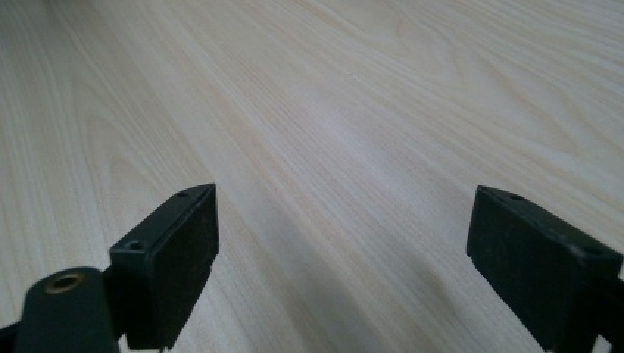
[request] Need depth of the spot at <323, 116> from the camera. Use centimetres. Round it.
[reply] Approx. 17 centimetres
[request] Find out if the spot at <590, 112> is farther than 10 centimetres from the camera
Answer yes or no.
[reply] Yes
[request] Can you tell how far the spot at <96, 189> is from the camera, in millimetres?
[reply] Approx. 162 millimetres
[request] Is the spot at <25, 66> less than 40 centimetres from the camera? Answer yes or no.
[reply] Yes
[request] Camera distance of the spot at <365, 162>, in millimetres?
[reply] Approx. 150 millimetres
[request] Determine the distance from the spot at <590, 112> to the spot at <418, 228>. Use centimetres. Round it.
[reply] Approx. 10 centimetres
